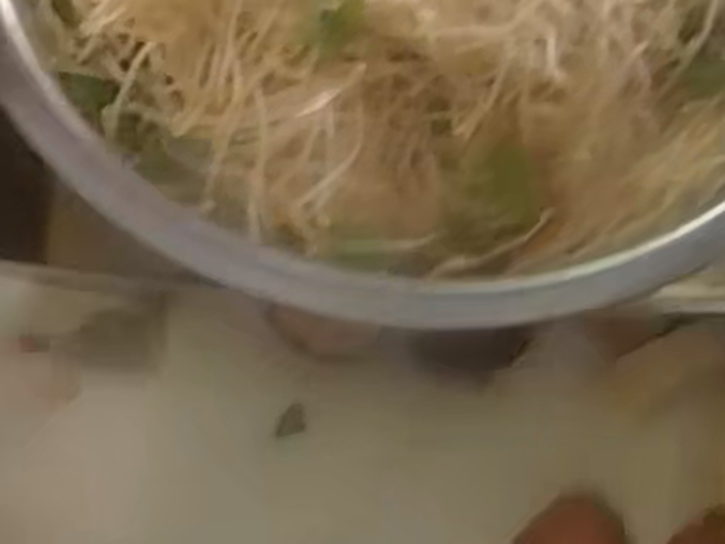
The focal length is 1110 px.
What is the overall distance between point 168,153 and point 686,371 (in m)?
0.227

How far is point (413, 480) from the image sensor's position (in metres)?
0.458

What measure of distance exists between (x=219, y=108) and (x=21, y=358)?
5.82 inches

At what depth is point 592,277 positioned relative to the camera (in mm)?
376

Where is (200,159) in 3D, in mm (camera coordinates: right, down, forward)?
(-62, -42, 436)

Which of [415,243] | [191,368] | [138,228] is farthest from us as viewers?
[191,368]

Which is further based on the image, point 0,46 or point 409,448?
point 409,448

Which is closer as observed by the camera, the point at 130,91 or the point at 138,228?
the point at 138,228

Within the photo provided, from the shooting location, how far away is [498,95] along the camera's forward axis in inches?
17.20

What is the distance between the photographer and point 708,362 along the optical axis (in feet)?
1.512

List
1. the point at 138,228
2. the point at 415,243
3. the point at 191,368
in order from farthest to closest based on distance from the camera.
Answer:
1. the point at 191,368
2. the point at 415,243
3. the point at 138,228

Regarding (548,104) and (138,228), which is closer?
(138,228)

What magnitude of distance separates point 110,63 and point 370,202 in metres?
0.116

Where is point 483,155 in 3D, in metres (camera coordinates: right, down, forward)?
(0.047, -0.044, 0.446)

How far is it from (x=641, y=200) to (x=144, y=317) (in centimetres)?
21.1

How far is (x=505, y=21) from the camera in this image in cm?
43.4

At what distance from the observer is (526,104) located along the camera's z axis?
17.08 inches

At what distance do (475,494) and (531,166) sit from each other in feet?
0.442

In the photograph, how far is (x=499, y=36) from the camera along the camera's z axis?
43.2 centimetres

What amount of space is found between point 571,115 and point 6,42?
207 mm

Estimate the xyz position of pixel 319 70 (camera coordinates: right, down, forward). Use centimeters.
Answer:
(-1.7, -7.5, 43.9)

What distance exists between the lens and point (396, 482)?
0.458m

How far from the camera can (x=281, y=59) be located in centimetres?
43.8
